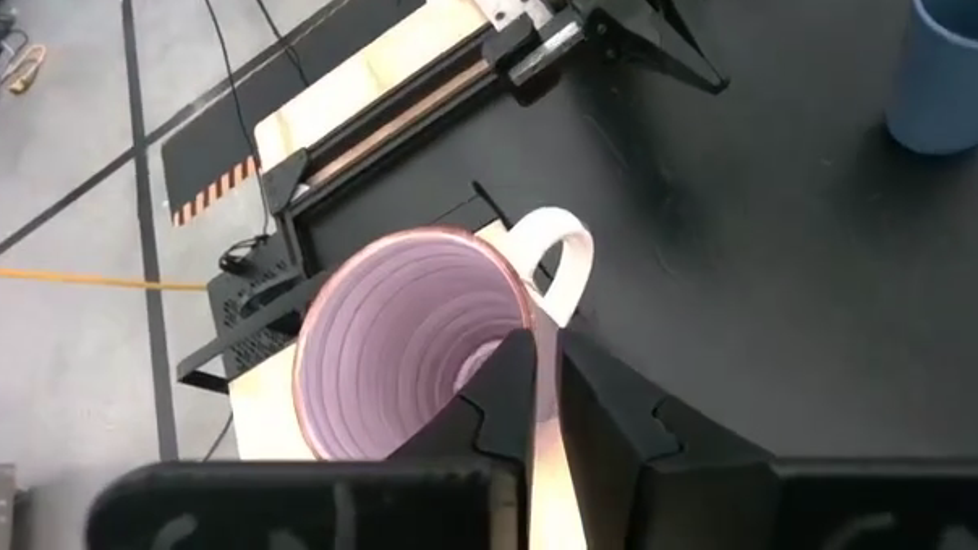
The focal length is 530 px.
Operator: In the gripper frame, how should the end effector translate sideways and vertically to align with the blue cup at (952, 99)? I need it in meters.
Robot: right: 0.256 meters; up: 0.042 meters
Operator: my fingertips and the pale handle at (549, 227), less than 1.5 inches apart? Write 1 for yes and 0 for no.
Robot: 0
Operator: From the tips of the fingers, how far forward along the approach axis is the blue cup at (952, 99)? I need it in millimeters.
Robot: about 223 millimeters
